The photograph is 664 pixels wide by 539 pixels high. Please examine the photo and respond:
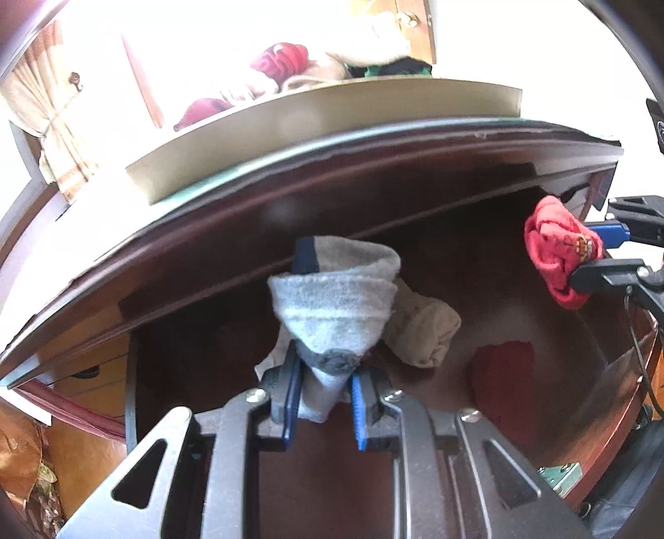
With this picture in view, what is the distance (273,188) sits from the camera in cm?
12.8

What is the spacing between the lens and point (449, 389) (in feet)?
0.60

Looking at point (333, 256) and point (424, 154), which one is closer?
point (333, 256)

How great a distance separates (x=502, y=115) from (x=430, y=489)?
268 millimetres

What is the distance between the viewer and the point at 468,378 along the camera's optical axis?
0.18 meters

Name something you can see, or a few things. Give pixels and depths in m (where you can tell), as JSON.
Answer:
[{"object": "open drawer", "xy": [199, 357]}, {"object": "grey sock", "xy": [332, 307], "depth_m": 0.080}, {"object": "cardboard box", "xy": [332, 120]}, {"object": "table", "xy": [291, 178]}]

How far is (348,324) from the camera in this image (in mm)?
81

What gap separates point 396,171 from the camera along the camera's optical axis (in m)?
0.14

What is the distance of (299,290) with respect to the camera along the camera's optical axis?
8.0 centimetres

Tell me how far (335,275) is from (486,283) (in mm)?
222

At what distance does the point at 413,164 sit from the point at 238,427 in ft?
0.52

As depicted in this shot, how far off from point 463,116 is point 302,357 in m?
0.21

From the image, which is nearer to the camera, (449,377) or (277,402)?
(277,402)

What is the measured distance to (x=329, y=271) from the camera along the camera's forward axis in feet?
0.28

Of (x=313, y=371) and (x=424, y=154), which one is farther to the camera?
(x=424, y=154)

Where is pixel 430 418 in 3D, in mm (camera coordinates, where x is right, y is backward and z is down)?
(30, -61, 38)

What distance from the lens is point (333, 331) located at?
0.08m

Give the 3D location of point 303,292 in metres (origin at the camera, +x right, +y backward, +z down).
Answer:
(-0.008, -0.080, 0.002)
